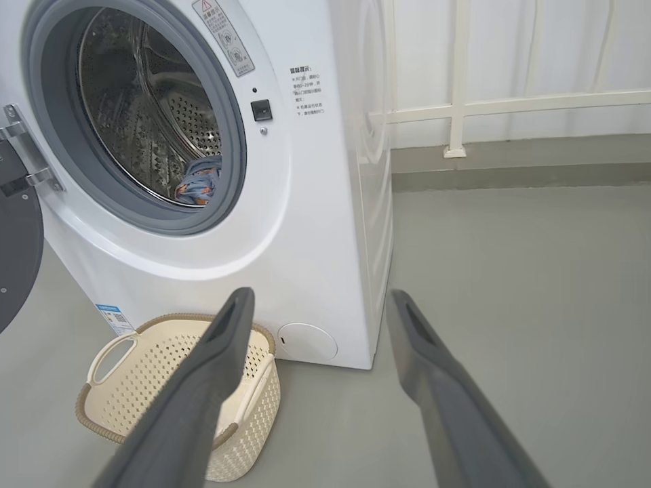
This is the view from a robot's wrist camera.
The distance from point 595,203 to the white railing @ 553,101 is 320 millimeters.
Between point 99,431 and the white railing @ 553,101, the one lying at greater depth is the white railing @ 553,101.
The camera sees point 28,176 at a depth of 462 millimeters.
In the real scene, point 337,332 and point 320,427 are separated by 147 millimeters, point to point.
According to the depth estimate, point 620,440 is 429 millimeters from the camera.
